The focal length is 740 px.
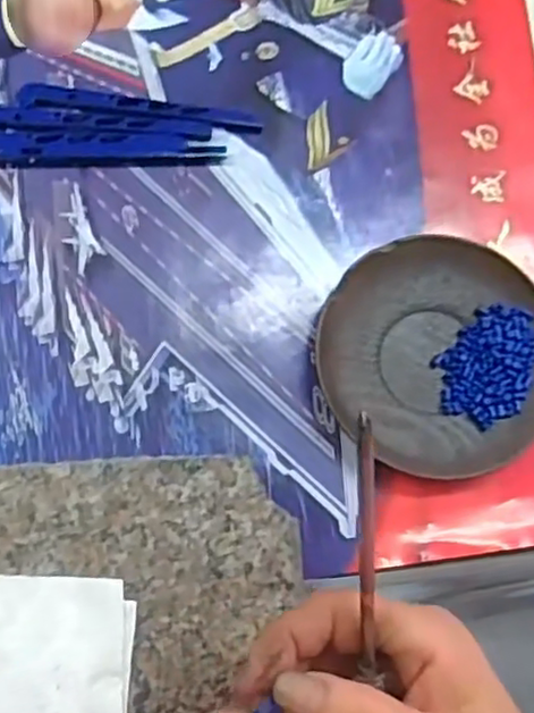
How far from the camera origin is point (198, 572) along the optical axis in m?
0.32

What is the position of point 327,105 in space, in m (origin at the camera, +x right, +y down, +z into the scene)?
(0.029, -0.126, 0.401)

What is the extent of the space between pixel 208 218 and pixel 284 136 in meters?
0.06

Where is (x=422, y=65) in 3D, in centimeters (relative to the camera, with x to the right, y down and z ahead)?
(7.8, -14.8, 41.3)

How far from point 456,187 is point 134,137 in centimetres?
16.6

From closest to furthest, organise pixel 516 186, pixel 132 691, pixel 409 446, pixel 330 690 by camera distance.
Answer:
1. pixel 330 690
2. pixel 132 691
3. pixel 409 446
4. pixel 516 186

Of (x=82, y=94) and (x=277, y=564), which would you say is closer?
(x=277, y=564)

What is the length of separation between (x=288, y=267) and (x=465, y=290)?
0.288ft

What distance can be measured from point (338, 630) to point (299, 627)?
0.046 feet

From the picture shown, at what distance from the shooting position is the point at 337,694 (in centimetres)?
23.0

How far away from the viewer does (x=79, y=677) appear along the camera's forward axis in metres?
0.30

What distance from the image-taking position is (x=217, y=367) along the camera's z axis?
1.192ft

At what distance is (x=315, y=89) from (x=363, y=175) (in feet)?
0.17

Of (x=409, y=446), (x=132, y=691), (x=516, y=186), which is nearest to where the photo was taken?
(x=132, y=691)

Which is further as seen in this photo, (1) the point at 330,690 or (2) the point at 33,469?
(2) the point at 33,469

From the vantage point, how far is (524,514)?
36.7cm

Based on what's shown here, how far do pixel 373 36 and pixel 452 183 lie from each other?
0.09 metres

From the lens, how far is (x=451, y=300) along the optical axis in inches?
15.03

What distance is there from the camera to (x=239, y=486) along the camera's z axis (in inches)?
12.90

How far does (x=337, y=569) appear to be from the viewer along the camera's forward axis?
0.35 m

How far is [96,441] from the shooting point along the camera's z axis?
34.6cm

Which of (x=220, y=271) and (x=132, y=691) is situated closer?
(x=132, y=691)

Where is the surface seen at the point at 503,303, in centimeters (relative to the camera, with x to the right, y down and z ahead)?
(11.4, -2.4, 37.9)
